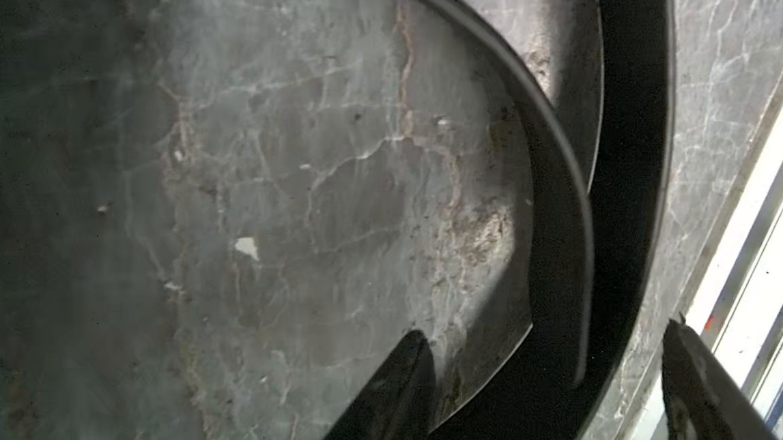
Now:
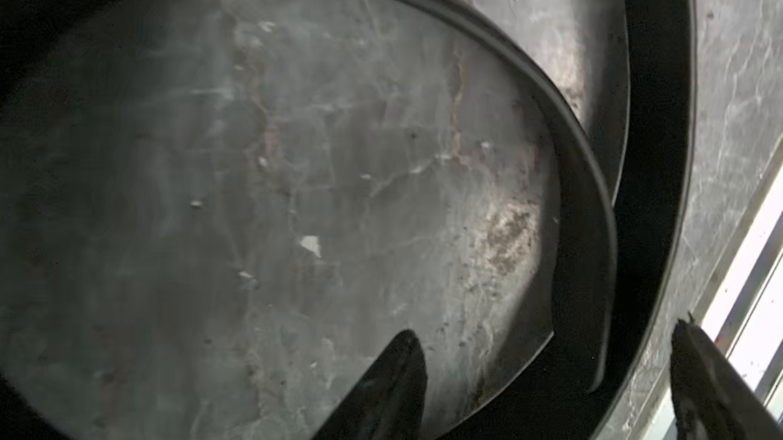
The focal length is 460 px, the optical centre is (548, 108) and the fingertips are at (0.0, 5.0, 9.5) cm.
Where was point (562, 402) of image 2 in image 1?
[548, 396]
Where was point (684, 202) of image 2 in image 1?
[667, 173]
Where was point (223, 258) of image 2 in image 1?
[143, 270]
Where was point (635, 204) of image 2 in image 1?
[612, 191]
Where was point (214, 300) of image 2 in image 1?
[138, 318]
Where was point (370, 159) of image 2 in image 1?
[308, 146]
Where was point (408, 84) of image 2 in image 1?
[346, 58]
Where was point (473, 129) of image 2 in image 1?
[427, 105]
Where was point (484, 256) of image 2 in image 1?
[450, 246]
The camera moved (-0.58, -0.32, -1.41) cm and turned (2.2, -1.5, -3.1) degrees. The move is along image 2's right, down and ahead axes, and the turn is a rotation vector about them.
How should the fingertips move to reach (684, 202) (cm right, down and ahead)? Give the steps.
In image 1: (667, 173)
Lens distortion: small
With the camera's turn undone = (667, 173) rotated by (-2.2, 1.5, 3.1) degrees = (677, 198)
Parallax in x = 677 - 684 = -7 px, too small to triangulate
Estimated depth ≈ 12.5 cm
Right of the camera ≈ 3.7 cm
Down from the camera ≈ 2.4 cm
Offset = (right, down, depth) - fingertips = (3.7, 2.4, 12.5) - (0.0, 5.0, 9.5) = (3.7, -2.6, 3.0) cm
Would the fingertips close on that exact spot? no
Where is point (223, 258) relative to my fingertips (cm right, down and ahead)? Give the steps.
In image 1: (143, 270)
Lens distortion: small
With the camera's turn undone = (143, 270) rotated by (-2.2, 1.5, 3.1) degrees = (150, 264)
Parallax in x = 150 - 223 = -73 px
Pixels from centre = 150 - 548 = -398 px
Depth = (focal length · move right - pixels from centre · move ahead) / parallax = (460 · (-0.58) - (-398) · (-1.41)) / (-73) = (-266.8 - 561.18) / (-73) = -827.98 / (-73) = 11.3 cm
Right of the camera ≈ -8.0 cm
Down from the camera ≈ 3.5 cm
Offset = (right, down, depth) - fingertips = (-8.0, 3.5, 11.3) - (0.0, 5.0, 9.5) = (-8.0, -1.5, 1.8) cm
Would the fingertips close on that exact spot? no
